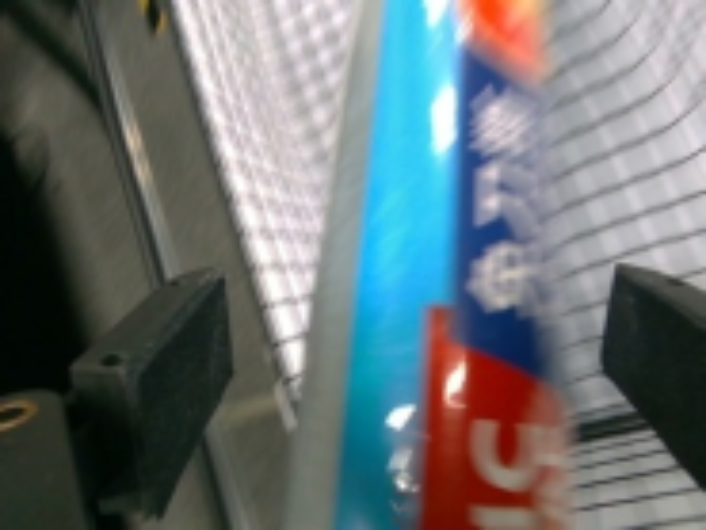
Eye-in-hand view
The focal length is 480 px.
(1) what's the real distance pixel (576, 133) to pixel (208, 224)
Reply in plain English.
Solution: Measured in 3D, the distance from pixel (576, 133) to pixel (208, 224) is 36.1 inches.
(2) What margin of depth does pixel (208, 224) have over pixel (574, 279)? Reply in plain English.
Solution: Along the optical axis, pixel (208, 224) is offset behind pixel (574, 279) by 32.7 inches.
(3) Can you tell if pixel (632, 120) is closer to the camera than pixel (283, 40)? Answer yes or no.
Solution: Yes
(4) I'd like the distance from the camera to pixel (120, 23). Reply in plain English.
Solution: Measured from the camera, pixel (120, 23) is 44.5 inches away.
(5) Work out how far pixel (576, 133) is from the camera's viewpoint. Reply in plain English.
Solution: The depth of pixel (576, 133) is 7.1 inches.
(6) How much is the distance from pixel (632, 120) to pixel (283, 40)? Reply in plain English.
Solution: The direct distance between pixel (632, 120) and pixel (283, 40) works out to 6.5 inches.
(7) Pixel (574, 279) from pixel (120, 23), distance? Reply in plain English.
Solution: Measured point to point, pixel (574, 279) and pixel (120, 23) are 50.2 inches apart.
